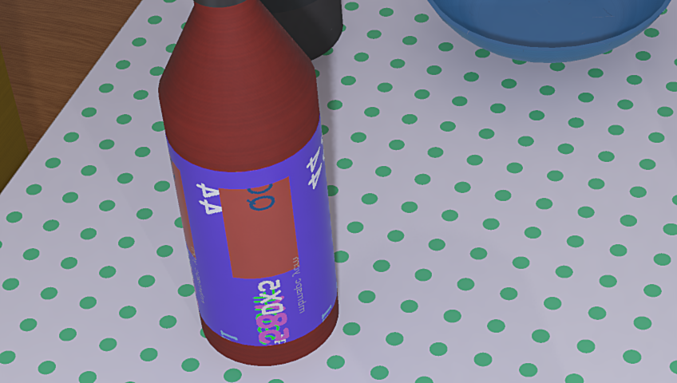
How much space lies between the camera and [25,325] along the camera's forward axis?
2.650 ft

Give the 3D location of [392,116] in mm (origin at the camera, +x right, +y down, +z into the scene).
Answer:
(30, -42, 904)

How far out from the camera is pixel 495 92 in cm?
91.3

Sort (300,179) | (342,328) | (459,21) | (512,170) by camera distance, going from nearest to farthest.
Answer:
(300,179) < (342,328) < (512,170) < (459,21)

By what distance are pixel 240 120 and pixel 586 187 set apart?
249 mm

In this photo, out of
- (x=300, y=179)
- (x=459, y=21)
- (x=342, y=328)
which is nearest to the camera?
(x=300, y=179)

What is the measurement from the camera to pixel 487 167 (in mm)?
869

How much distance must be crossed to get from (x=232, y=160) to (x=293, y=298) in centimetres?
9.3

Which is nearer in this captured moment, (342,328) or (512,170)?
(342,328)

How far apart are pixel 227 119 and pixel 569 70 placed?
30.8 centimetres

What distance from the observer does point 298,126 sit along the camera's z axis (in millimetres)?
689

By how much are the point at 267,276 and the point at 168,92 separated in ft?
0.334

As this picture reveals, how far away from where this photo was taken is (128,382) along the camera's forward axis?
30.55 inches

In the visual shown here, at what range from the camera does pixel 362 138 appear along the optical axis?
892 millimetres

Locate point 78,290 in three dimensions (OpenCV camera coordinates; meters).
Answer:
(-0.132, 0.051, 0.822)

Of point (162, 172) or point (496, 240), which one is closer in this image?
point (496, 240)

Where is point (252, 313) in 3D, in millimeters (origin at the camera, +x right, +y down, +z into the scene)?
(-40, 57, 752)

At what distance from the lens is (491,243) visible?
82.7cm

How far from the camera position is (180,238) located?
84.5 centimetres

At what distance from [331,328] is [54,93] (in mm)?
1285

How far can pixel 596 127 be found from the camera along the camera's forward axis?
886mm

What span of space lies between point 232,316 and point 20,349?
11.6cm
